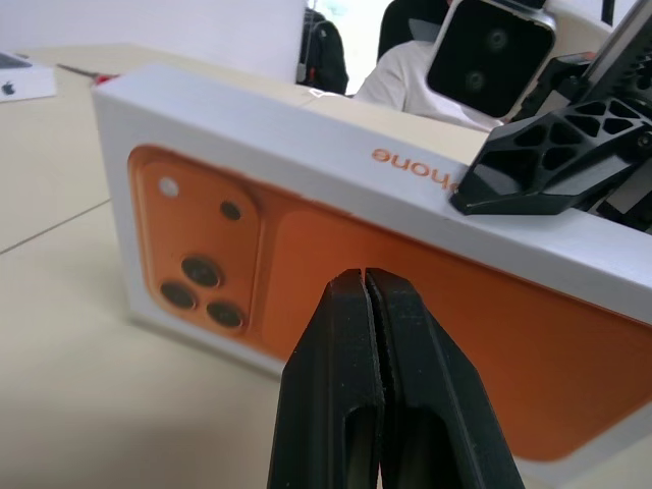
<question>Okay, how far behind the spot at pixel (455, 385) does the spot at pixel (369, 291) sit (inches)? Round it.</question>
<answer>1 inch</answer>
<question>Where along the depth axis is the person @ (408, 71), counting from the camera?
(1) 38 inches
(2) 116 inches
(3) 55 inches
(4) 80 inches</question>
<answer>1</answer>
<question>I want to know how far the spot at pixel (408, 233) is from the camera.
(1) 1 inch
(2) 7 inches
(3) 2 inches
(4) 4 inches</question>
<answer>4</answer>
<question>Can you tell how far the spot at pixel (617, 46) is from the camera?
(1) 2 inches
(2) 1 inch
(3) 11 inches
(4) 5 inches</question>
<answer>4</answer>
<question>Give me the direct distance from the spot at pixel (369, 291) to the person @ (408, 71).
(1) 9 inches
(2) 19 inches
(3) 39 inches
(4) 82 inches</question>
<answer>3</answer>
